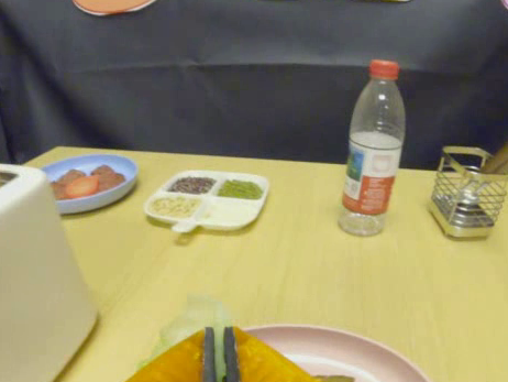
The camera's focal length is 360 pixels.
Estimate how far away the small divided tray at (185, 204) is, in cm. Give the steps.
Actual span ≈ 16.3 cm
Edge pixels: (150, 195), (263, 204)
Span in the image = √((263 − 150)² + (204 − 195)²) = 113 px
Distance from the camera = focal length × actual span ÷ span in the image = 360 × 16.3 ÷ 113 = 51.9 cm
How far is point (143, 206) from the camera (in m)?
0.501
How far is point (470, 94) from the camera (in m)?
0.614
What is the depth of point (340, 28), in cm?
64.0
